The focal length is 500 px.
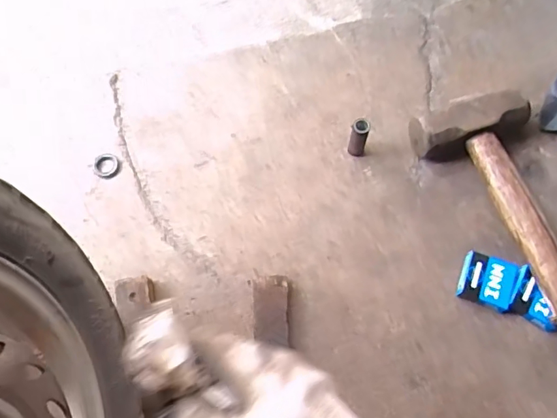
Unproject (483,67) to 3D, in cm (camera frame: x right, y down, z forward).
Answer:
(25.1, -17.3, 60.8)

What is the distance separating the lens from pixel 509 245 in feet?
1.72

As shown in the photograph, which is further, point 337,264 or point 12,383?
point 337,264

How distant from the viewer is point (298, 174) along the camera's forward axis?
55.9 cm

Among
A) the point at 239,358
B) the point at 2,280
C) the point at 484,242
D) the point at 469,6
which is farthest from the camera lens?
the point at 469,6

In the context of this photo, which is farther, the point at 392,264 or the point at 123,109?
the point at 123,109

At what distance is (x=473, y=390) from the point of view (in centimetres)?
48.2

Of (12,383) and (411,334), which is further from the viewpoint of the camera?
(411,334)

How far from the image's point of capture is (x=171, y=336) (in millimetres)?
287

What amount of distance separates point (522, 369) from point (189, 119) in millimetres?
448

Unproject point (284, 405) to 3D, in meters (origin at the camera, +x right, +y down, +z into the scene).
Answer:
(0.003, 0.099, 0.251)

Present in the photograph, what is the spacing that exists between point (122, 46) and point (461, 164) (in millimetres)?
446

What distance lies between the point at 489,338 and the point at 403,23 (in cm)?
39.8

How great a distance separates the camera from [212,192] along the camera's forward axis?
0.55 metres

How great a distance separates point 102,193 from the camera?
553mm

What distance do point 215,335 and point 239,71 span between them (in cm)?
41.2

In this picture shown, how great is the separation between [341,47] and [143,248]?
343 millimetres

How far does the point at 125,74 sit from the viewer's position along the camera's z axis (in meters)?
0.61

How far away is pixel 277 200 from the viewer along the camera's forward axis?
21.52 inches

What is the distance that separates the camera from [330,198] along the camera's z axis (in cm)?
55.0

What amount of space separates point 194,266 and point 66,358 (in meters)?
0.18

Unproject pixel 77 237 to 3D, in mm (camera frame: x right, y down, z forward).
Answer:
(-218, 31, 539)

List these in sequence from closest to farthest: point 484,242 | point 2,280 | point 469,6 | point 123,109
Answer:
point 2,280
point 484,242
point 123,109
point 469,6
